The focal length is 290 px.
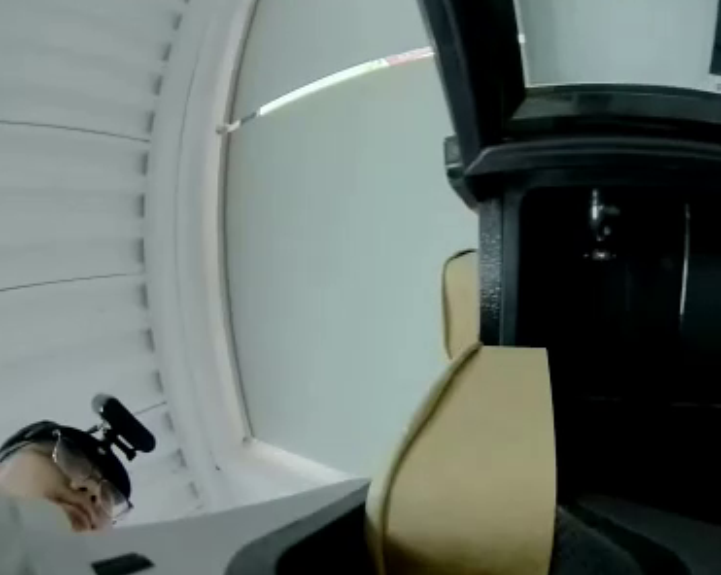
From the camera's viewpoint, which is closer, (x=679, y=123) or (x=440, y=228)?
(x=679, y=123)

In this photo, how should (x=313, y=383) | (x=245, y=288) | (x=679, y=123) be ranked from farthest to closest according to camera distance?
(x=245, y=288), (x=313, y=383), (x=679, y=123)

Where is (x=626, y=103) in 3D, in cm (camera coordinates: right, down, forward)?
(13.2, -11.2, 10.9)

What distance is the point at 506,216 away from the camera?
8.06 inches

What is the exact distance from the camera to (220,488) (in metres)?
1.59

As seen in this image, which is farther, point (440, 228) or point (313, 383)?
point (313, 383)

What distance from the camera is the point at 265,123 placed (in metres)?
1.44

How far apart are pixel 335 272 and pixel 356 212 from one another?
241 mm

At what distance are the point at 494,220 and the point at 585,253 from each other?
100 millimetres

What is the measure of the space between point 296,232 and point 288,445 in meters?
1.06

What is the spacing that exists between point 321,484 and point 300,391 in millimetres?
440

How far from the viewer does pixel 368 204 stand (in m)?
1.09

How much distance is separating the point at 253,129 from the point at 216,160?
0.26m

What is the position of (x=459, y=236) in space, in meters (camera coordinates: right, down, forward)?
(0.302, -0.170, 0.898)

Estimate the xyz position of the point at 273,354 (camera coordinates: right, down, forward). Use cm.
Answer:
(-43.1, 31.0, 145.1)

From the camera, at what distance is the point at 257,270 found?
147.4 centimetres

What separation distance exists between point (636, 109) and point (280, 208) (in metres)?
1.37

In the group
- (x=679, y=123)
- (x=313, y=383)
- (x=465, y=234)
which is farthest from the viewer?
(x=313, y=383)

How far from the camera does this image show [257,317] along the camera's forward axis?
4.920ft

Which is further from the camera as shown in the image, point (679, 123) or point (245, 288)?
point (245, 288)

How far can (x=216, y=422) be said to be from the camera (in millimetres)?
1591

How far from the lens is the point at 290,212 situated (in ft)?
4.35

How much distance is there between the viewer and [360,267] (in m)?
1.12
